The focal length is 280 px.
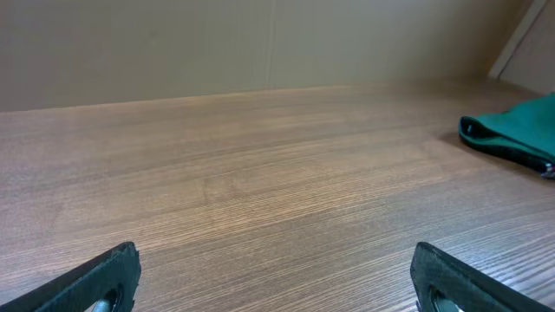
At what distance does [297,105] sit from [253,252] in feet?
1.239

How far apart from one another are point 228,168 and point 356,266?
0.214 m

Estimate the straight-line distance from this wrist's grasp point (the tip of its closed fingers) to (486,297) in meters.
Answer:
0.058

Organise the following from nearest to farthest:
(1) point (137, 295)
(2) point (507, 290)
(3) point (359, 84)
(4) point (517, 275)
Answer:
(2) point (507, 290), (1) point (137, 295), (4) point (517, 275), (3) point (359, 84)

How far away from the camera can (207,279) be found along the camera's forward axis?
10.34 inches

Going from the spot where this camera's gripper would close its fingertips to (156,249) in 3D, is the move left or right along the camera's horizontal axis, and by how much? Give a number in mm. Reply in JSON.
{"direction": "left", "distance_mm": 123}

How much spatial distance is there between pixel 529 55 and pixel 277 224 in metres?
0.926

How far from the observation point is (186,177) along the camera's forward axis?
0.380 m

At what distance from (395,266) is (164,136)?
38.1 centimetres

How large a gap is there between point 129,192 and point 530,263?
0.467m

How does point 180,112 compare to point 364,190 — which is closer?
point 364,190

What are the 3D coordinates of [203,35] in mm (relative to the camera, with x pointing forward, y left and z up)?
(537, 143, 233)

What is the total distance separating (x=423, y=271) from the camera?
0.288 feet

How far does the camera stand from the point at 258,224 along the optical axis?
1.055ft

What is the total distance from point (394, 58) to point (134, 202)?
693 mm

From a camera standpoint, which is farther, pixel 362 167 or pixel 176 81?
pixel 176 81

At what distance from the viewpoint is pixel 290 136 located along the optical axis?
19.29 inches

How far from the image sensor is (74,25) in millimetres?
459

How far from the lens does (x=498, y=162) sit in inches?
18.49

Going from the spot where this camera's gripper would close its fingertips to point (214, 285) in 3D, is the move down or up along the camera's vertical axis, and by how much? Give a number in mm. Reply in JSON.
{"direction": "down", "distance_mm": 85}

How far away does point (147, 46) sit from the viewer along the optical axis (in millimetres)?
514

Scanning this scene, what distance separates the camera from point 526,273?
0.293 meters

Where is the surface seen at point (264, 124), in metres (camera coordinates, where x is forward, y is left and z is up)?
(0.519, 0.026, 0.059)

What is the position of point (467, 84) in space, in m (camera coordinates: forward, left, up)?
(0.797, -0.543, 0.206)

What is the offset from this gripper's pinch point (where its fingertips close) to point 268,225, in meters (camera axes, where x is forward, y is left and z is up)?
(0.226, 0.010, -0.045)

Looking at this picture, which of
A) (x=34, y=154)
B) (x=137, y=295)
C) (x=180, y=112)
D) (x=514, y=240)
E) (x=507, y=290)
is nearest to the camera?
(x=507, y=290)
